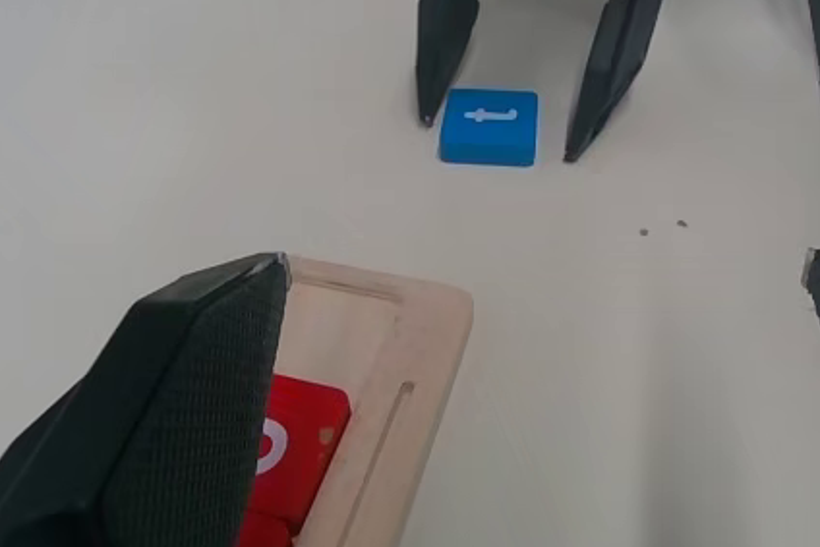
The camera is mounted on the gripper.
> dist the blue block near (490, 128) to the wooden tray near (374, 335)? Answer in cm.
8.6 cm.
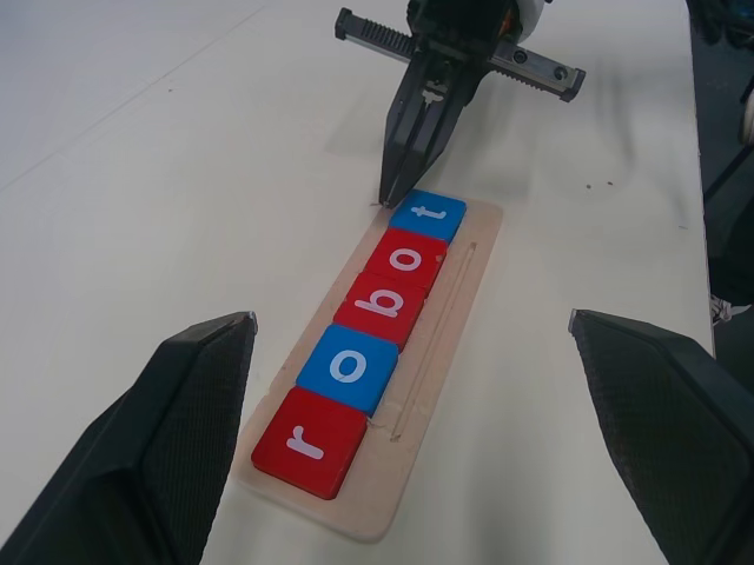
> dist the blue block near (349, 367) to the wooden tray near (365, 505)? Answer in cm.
4.8 cm.
